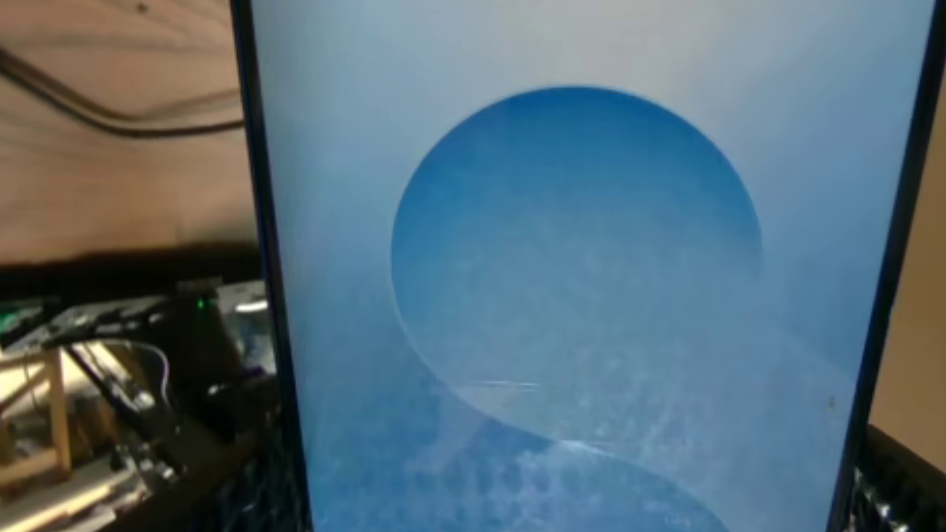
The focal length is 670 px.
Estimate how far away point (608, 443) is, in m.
0.09
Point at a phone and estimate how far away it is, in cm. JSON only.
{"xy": [596, 54], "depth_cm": 7.0}
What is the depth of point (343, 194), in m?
0.08
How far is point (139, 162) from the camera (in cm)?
32.9
